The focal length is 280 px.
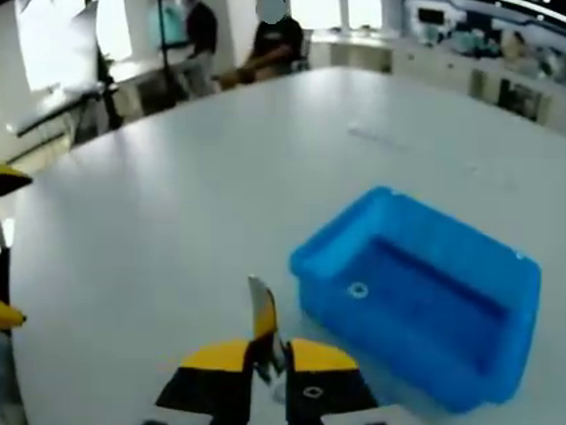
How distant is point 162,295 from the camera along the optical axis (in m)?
0.22

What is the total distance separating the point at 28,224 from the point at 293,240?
397 millimetres

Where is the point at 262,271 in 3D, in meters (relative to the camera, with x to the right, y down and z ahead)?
(-0.017, 0.051, 0.244)

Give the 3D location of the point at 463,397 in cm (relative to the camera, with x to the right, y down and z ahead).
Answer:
(11.1, 11.3, 11.9)

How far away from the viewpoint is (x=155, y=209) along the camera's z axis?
320mm

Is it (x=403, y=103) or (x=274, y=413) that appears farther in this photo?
(x=403, y=103)

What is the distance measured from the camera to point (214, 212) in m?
0.31

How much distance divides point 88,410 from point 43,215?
33.0 centimetres

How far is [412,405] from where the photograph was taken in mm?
141

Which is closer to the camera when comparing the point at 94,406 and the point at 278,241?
the point at 94,406

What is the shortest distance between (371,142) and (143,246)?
366mm

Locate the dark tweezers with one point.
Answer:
[262,321]

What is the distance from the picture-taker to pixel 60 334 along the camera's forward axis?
17.8 centimetres

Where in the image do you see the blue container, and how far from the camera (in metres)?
(418, 292), 0.211 metres

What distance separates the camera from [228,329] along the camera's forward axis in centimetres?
19.8

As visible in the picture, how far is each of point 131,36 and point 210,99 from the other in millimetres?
3605

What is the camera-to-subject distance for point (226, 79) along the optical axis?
6.344ft

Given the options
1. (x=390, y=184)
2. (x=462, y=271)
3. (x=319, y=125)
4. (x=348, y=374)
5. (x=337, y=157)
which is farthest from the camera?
(x=319, y=125)

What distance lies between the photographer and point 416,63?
78.64 inches
